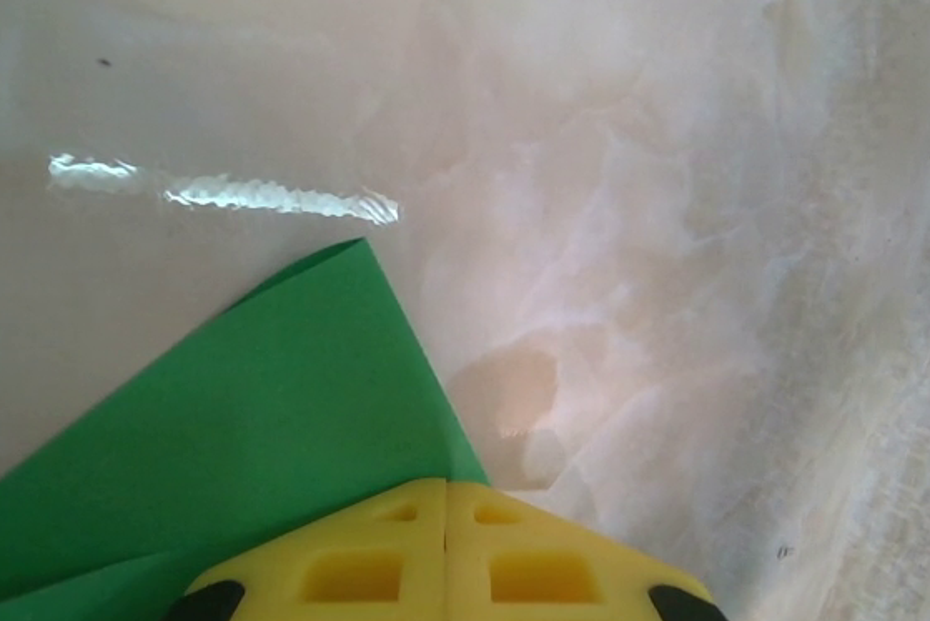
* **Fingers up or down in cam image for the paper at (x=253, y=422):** up
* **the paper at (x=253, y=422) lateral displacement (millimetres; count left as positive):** 21
